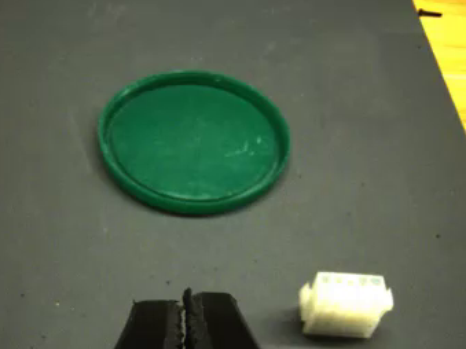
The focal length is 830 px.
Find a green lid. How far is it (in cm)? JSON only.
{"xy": [194, 142], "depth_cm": 36.7}
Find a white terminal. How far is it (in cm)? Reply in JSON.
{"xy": [342, 304], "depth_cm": 29.6}
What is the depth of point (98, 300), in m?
0.315
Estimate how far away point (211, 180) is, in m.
0.352
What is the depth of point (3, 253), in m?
0.326
